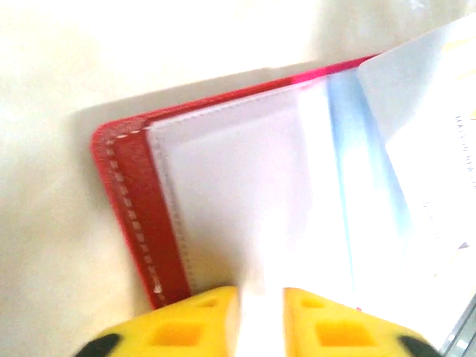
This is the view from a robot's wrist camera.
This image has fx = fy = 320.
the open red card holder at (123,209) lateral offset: Left 3.1cm.
